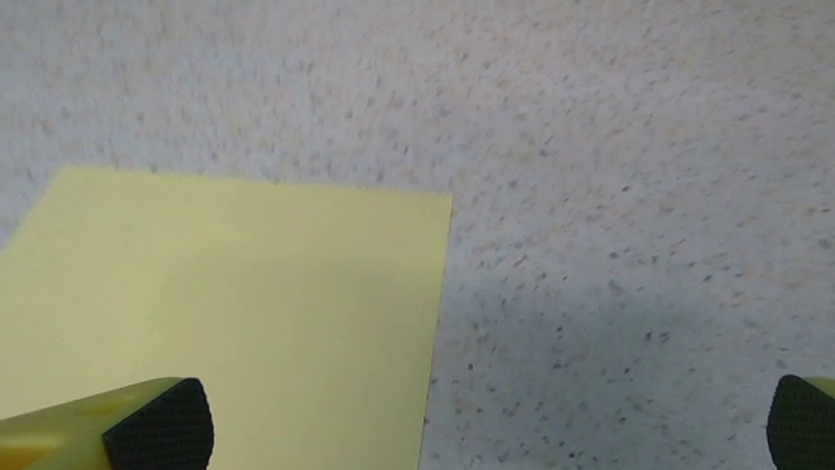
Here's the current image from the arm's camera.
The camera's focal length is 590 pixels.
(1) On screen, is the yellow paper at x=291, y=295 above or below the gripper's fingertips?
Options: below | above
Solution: above
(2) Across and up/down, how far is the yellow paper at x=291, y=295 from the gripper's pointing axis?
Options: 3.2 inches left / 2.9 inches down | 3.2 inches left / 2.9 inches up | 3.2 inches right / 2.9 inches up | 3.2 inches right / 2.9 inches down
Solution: 3.2 inches left / 2.9 inches down
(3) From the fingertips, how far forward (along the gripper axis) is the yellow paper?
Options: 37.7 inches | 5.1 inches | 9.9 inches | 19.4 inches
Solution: 5.1 inches
